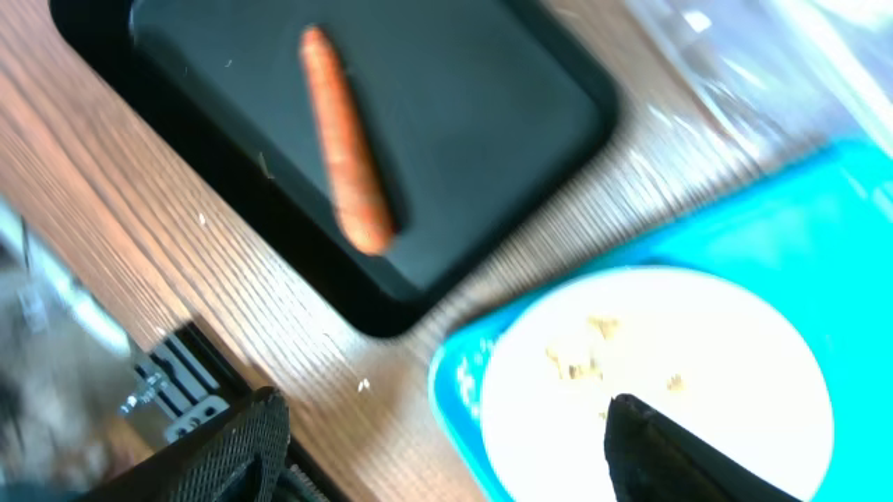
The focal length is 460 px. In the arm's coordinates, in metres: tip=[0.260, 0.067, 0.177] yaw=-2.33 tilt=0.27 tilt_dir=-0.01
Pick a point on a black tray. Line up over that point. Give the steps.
Black tray: at (484, 95)
Going straight down, the gripper lands at: (502, 232)
Gap right in the image ≈ -0.013 m
Gap up in the image ≈ 0.076 m
Image right, in the arm's axes = (cos(yaw), sin(yaw)) = (cos(-2.33), sin(-2.33)) = (-0.688, -0.725)
Image up, in the arm's axes = (-sin(yaw), cos(yaw)) = (0.725, -0.688)
Move = gap right × image right + gap up × image up = -0.013 × (-0.688, -0.725) + 0.076 × (0.725, -0.688) = (0.064, -0.043) m
Target = tip + move = (0.260, 0.067) + (0.064, -0.043) = (0.324, 0.024) m
Distance to move = √(0.064² + (-0.043)²) = 0.077 m
Lined up before moving (within 0.02 m)? 0.077 ≥ 0.02, so no
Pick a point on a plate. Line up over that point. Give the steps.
Plate: at (702, 350)
Going straight down, the gripper lands at: (502, 232)
Gap right in the image ≈ 0.114 m
Gap up in the image ≈ -0.059 m
Image right, in the arm's axes = (cos(yaw), sin(yaw)) = (cos(-2.33), sin(-2.33)) = (-0.688, -0.725)
Image up, in the arm's axes = (-sin(yaw), cos(yaw)) = (0.725, -0.688)
Move = gap right × image right + gap up × image up = 0.114 × (-0.688, -0.725) + (-0.059) × (0.725, -0.688) = (-0.121, -0.042) m
Target = tip + move = (0.260, 0.067) + (-0.121, -0.042) = (0.139, 0.025) m
Distance to move = √((-0.121)² + (-0.042)²) = 0.128 m
Lined up before moving (within 0.02 m)? 0.128 ≥ 0.02, so no
